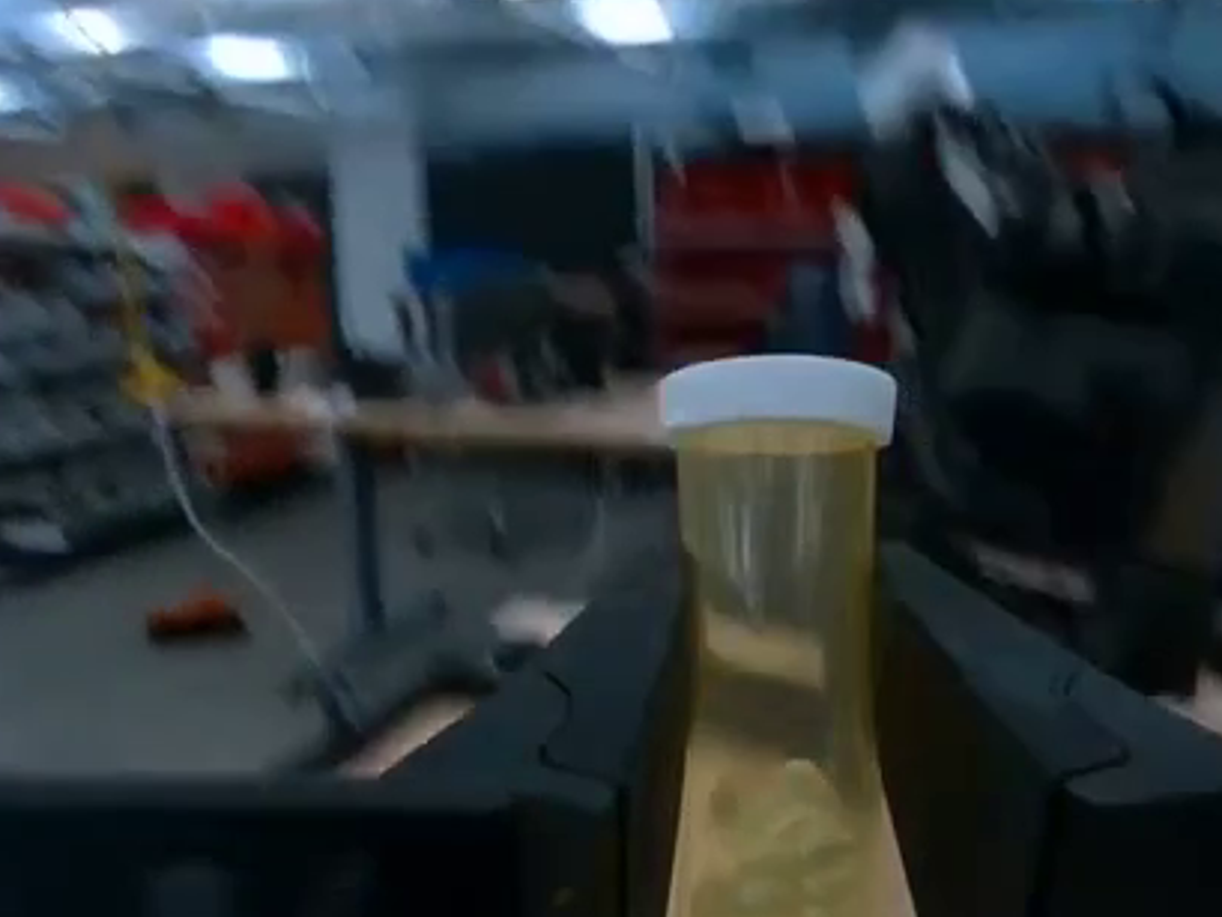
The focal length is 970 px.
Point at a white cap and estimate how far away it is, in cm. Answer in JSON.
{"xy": [772, 386], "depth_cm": 9.8}
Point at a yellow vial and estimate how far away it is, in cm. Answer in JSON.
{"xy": [787, 882], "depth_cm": 10.2}
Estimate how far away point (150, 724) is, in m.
2.37
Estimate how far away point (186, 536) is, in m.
3.76
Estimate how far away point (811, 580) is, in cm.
9.7
